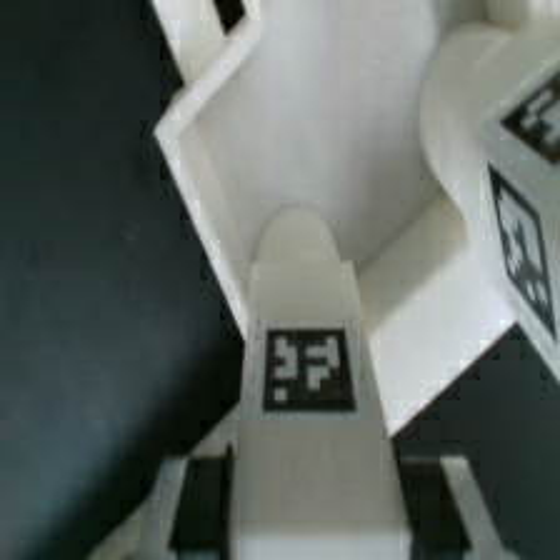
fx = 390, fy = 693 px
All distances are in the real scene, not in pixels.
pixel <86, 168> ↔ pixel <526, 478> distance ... 202 mm.
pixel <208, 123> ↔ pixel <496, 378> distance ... 133 mm.
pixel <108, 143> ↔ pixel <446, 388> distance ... 144 mm.
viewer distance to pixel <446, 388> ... 170 mm.
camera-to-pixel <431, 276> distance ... 127 mm.
